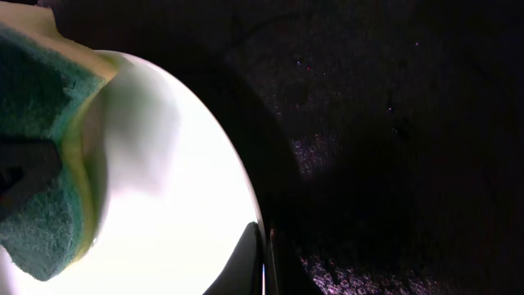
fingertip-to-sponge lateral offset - Left by 72 millimeters.
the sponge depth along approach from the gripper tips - 22 millimeters.
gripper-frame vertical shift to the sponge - Up by 55 millimeters.
